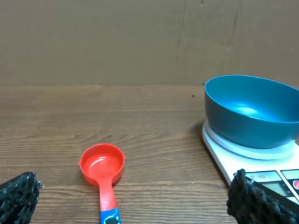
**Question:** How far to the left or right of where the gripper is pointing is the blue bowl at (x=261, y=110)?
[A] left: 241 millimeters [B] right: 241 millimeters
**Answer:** B

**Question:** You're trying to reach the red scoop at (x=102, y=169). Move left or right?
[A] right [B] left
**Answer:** B

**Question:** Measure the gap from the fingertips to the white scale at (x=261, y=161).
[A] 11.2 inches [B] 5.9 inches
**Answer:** A

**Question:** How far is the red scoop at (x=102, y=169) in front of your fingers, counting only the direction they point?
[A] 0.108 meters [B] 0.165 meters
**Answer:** B

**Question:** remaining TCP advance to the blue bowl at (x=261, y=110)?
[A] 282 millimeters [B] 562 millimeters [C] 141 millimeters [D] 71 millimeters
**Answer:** A

